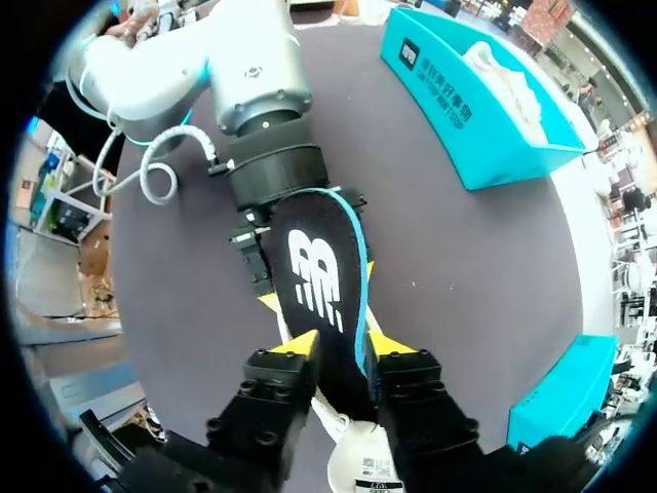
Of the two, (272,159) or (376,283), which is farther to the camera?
(376,283)

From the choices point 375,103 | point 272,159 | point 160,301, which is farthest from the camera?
point 375,103

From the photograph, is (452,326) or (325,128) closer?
(452,326)

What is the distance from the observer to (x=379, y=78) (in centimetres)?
31.1

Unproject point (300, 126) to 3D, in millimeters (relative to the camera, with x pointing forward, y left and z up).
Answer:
(149, 35, 100)

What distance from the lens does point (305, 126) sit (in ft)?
0.49

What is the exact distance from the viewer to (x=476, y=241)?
27.1 centimetres

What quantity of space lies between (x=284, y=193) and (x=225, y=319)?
0.628 feet

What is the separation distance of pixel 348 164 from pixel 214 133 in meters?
0.24

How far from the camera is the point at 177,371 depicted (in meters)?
0.22

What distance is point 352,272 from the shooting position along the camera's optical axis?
0.11 metres

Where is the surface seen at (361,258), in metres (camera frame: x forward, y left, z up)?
(0.104, -0.009, -0.003)

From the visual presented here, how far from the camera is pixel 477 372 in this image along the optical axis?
24.2cm

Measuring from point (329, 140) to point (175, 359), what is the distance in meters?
0.40

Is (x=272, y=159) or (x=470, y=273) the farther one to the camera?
(x=470, y=273)

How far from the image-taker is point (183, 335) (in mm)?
229

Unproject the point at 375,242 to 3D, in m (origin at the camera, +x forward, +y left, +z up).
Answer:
(0.262, -0.038, 0.012)

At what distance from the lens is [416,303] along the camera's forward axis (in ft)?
0.83

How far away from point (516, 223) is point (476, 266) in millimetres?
131

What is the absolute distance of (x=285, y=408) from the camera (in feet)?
0.20

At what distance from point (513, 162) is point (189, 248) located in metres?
0.45

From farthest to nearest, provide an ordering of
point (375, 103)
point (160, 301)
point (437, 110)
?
point (375, 103) > point (437, 110) > point (160, 301)

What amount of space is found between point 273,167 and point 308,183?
29mm
